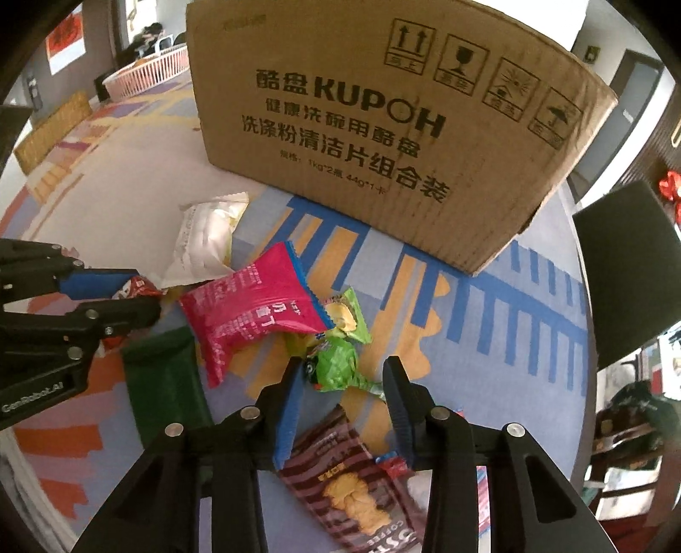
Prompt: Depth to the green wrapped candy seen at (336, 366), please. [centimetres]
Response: Roughly 11.0cm.

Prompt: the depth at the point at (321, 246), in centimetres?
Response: 16.3cm, roughly.

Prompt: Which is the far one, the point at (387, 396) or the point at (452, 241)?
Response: The point at (452, 241) lies farther out.

